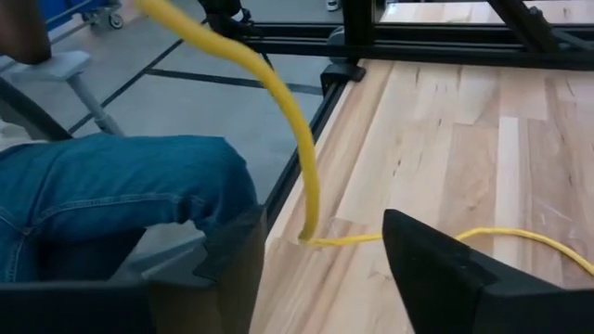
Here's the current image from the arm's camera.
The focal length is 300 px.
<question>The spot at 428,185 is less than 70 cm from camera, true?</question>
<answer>Yes</answer>
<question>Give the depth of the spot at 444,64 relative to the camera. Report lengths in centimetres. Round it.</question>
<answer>The depth is 41 cm.</answer>
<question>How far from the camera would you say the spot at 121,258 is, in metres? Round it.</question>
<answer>I'd estimate 0.69 m.</answer>
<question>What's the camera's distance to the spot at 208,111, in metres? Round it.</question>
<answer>About 1.75 m from the camera.</answer>
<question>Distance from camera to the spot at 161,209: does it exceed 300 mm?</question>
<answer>Yes</answer>
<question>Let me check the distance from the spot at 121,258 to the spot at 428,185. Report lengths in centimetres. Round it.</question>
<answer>The distance is about 70 cm.</answer>
